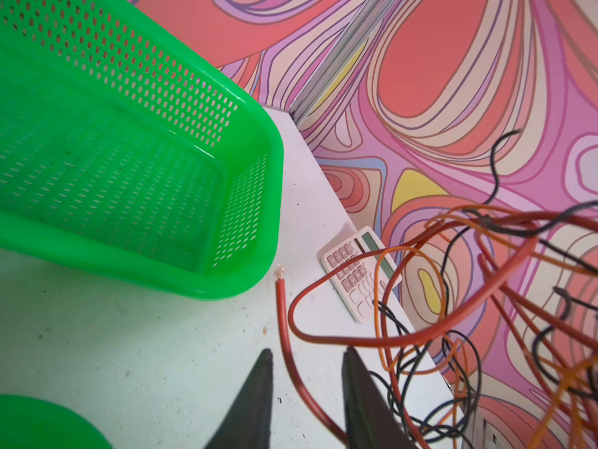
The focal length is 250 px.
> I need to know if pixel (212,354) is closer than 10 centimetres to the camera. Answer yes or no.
no
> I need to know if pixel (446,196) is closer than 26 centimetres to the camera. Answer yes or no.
no
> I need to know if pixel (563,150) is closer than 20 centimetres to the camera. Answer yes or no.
no
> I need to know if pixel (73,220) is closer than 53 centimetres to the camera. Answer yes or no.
yes
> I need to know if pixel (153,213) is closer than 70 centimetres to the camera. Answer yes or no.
yes
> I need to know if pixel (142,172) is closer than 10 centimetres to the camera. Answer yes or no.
no
